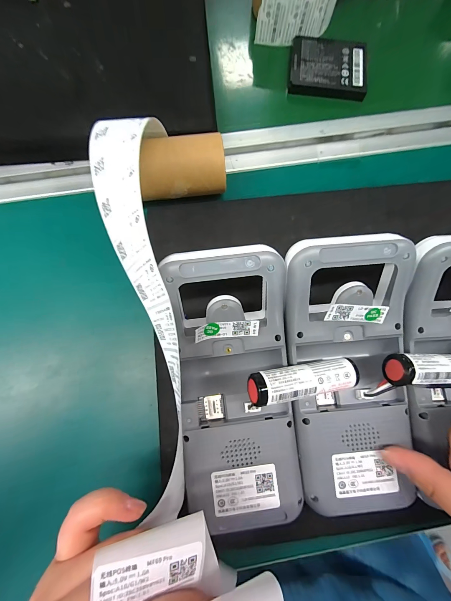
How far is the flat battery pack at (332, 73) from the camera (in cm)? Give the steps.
Endpoints: (288, 69), (366, 69)
Actual size ≈ 7.6 cm
Apparent size = 366 - 288 = 78 px
Focal length ≈ 260 px
Distance = focal length * actual size / apparent size = 260 * 7.6 / 78 = 25.3 cm
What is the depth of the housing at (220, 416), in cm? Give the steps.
Endpoints: (220, 248), (253, 529)
Actual size ≈ 17.8 cm
Apparent size = sqrt((253 - 220)^2 + (529 - 248)^2) = 283 px
Distance = focal length * actual size / apparent size = 260 * 17.8 / 283 = 16.4 cm
